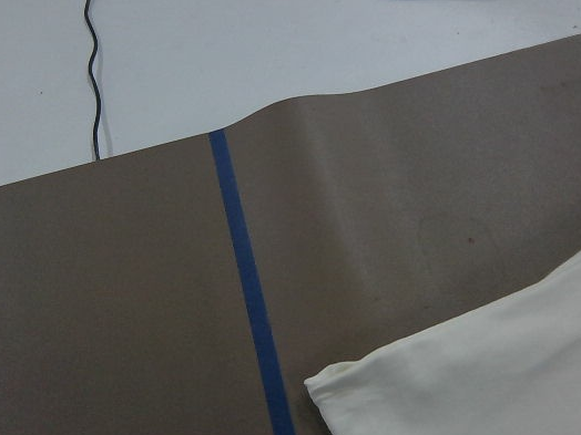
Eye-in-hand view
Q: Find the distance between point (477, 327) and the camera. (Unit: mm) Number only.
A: 257
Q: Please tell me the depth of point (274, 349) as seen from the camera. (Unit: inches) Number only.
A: 10.4
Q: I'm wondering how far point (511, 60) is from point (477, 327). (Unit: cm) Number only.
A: 17.9
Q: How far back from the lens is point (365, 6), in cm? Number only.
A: 51.2
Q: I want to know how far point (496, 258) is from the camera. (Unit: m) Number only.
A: 0.273
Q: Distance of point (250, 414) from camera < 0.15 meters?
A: No.
